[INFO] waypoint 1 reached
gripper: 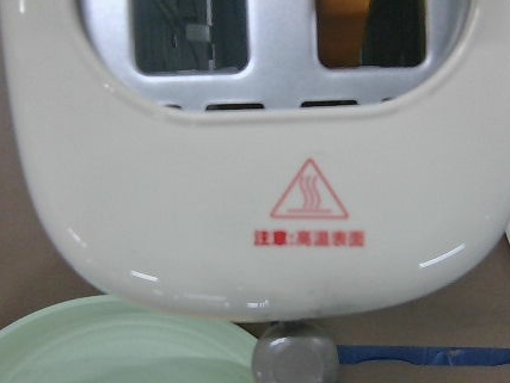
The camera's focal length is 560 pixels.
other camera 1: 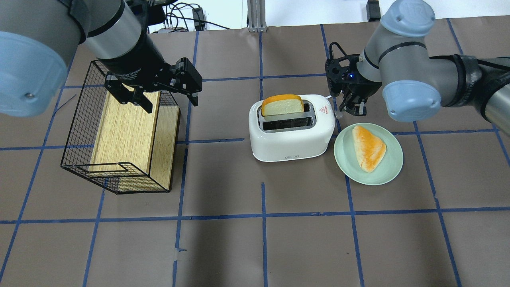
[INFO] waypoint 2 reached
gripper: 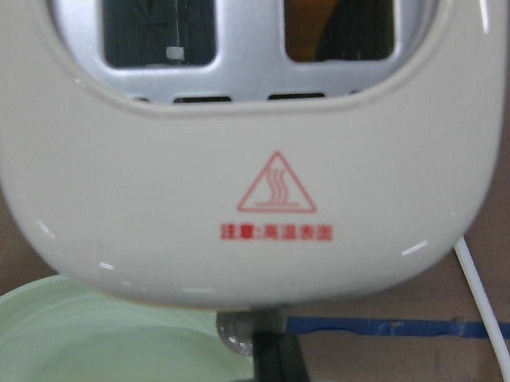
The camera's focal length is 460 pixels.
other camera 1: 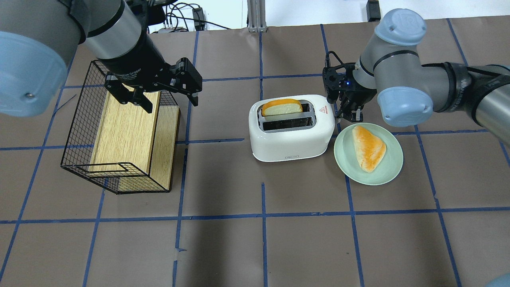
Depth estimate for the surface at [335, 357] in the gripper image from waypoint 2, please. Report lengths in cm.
From where the picture was taken, the surface at [335, 357] in the gripper image from waypoint 2 is about 26.6 cm away.
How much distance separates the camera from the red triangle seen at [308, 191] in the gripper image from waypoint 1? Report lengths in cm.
From where the picture was taken, the red triangle seen at [308, 191] in the gripper image from waypoint 1 is about 12.6 cm away.
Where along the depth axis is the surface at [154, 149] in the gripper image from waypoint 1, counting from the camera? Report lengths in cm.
Along the camera's viewing axis, the surface at [154, 149] in the gripper image from waypoint 1 is 12.8 cm out.
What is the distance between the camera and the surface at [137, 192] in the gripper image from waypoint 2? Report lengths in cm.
From the lens, the surface at [137, 192] in the gripper image from waypoint 2 is about 10.2 cm away.
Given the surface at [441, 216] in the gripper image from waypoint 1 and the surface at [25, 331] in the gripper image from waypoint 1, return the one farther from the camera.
Measured from the camera, the farther of the surface at [441, 216] in the gripper image from waypoint 1 and the surface at [25, 331] in the gripper image from waypoint 1 is the surface at [25, 331] in the gripper image from waypoint 1.
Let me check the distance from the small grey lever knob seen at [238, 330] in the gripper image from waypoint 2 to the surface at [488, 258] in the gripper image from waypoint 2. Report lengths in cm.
The distance from the small grey lever knob seen at [238, 330] in the gripper image from waypoint 2 to the surface at [488, 258] in the gripper image from waypoint 2 is 18.1 cm.
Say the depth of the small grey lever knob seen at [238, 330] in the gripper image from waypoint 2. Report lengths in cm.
In camera coordinates, the small grey lever knob seen at [238, 330] in the gripper image from waypoint 2 has a depth of 16.0 cm.
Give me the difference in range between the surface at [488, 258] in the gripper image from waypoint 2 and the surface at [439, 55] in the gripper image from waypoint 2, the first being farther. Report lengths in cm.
Subtracting the depth of the surface at [439, 55] in the gripper image from waypoint 2 from that of the surface at [488, 258] in the gripper image from waypoint 2 gives 16.5 cm.
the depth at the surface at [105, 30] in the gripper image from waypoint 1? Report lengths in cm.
The surface at [105, 30] in the gripper image from waypoint 1 appears at a camera distance of 13.1 cm.
